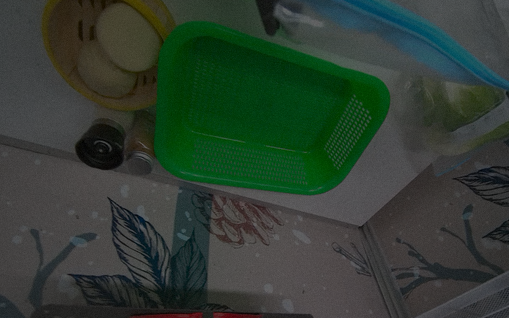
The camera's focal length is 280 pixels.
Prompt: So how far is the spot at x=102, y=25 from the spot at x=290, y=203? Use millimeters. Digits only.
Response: 558

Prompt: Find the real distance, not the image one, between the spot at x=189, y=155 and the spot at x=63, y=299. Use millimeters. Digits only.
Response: 307

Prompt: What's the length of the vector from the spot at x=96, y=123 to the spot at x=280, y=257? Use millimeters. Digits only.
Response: 509

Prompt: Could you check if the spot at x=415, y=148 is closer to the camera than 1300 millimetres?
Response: Yes.

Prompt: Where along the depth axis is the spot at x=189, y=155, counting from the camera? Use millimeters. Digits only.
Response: 549

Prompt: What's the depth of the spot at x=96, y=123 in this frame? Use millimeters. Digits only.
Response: 453

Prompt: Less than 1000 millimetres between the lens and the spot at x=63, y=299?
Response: Yes.

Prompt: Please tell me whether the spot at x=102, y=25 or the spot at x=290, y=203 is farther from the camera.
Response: spot at x=290, y=203

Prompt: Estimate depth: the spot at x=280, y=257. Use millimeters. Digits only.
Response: 729

